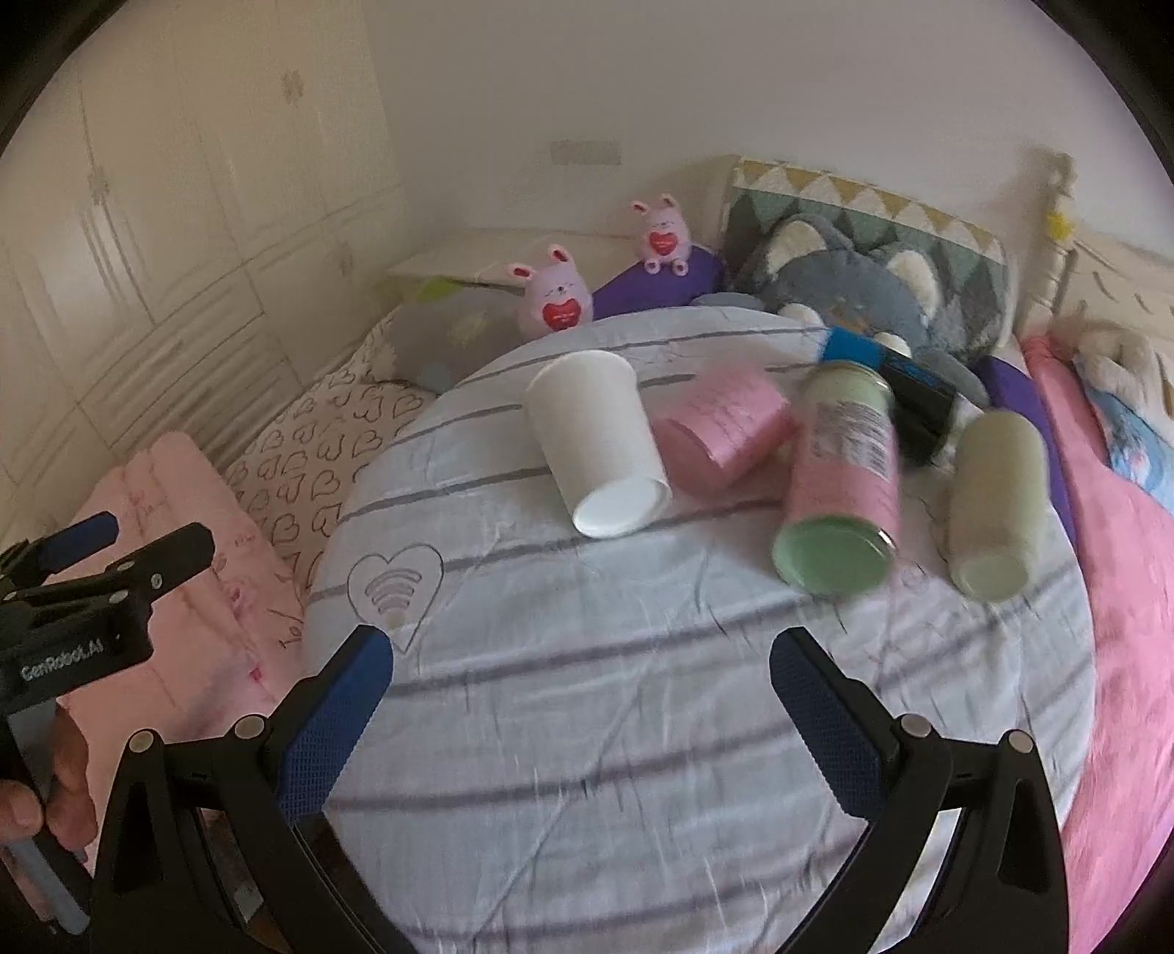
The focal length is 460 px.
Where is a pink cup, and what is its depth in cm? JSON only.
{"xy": [723, 430], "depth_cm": 23.6}
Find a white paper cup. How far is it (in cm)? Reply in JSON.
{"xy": [598, 441], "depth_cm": 22.6}
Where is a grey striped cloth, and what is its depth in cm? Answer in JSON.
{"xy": [660, 698], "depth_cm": 19.2}
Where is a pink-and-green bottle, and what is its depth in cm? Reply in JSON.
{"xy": [840, 481], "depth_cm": 18.4}
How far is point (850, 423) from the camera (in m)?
0.205
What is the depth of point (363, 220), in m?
1.442
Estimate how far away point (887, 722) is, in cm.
6.2
